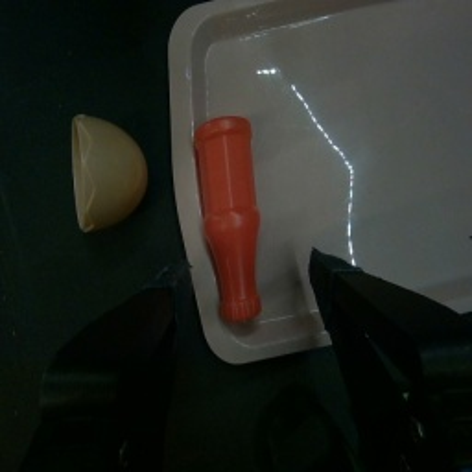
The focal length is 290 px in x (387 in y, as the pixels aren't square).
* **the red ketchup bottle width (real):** 27mm
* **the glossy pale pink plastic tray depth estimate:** 172mm
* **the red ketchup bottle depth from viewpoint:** 145mm
